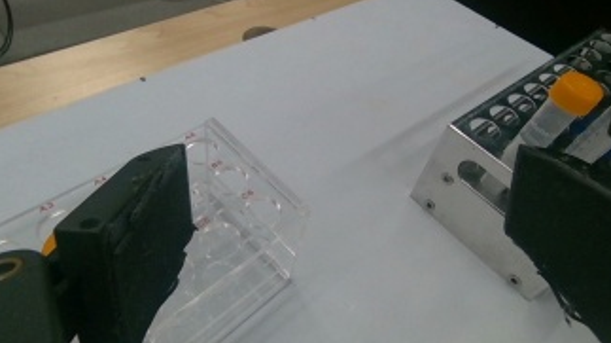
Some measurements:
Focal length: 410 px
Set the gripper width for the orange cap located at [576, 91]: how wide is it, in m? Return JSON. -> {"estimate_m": 0.021}
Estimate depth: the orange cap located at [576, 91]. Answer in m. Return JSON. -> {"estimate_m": 0.195}
